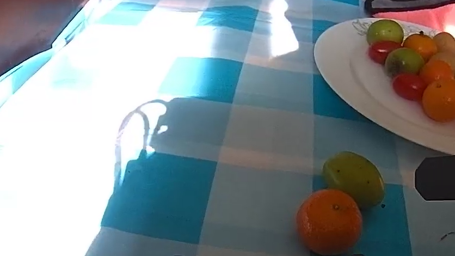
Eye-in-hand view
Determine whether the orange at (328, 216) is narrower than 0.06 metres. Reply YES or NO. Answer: YES.
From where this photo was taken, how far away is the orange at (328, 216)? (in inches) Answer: 7.2 inches.
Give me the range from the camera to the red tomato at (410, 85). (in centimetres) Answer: 28.8 centimetres.
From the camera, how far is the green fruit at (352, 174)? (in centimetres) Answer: 21.0 centimetres.
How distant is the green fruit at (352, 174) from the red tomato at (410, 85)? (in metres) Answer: 0.118 metres.
